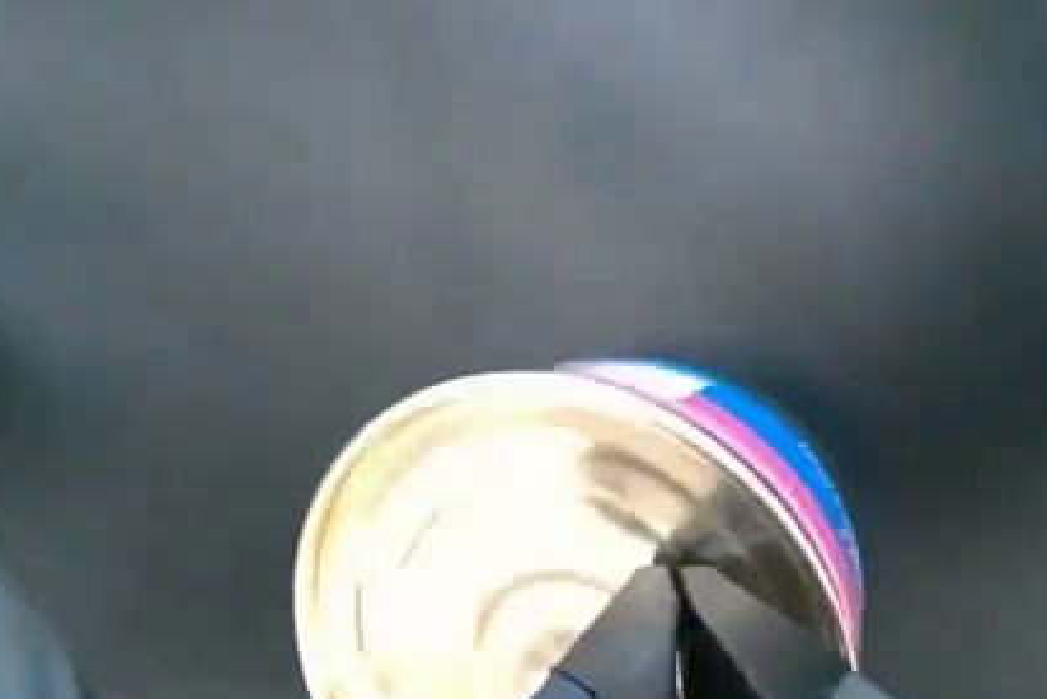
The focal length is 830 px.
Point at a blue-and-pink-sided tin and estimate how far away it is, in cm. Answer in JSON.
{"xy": [519, 560], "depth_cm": 11.2}
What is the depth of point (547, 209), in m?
0.141
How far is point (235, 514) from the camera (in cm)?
18.5
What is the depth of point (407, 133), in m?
0.146
